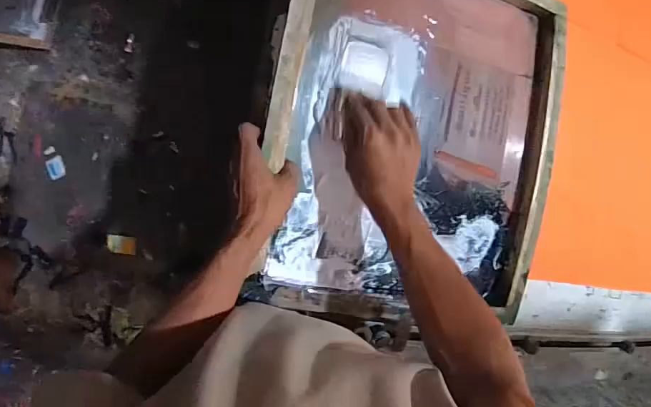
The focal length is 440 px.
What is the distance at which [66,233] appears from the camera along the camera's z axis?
1293 millimetres

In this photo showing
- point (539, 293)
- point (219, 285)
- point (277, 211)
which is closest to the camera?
point (219, 285)

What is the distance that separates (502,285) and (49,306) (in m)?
1.343

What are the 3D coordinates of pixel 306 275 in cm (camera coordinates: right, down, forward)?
(-2.7, 10.2, 62.1)

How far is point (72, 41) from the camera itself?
123.6cm

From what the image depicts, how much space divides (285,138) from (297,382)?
1.076ft

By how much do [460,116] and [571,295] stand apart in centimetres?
41.3

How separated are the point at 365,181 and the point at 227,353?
0.265m

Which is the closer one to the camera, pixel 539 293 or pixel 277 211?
pixel 277 211

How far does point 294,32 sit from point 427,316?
379 millimetres

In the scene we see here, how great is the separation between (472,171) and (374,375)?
0.421m

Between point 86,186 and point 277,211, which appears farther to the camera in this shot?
point 86,186

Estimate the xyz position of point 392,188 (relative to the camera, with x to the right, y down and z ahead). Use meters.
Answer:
(0.077, -0.017, 0.504)

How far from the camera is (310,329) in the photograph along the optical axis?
1.442 feet

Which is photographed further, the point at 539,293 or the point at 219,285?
the point at 539,293

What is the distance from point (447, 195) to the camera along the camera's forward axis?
2.180ft

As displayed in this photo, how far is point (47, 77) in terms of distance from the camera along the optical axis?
1232 mm

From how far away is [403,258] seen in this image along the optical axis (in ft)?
1.602

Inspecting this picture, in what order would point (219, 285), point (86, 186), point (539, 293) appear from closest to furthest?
1. point (219, 285)
2. point (539, 293)
3. point (86, 186)

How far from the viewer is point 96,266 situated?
1333 millimetres

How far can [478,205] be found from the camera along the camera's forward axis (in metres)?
0.679

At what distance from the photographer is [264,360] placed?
343 millimetres

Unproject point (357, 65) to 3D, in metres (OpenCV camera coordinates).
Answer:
(0.047, -0.195, 0.601)
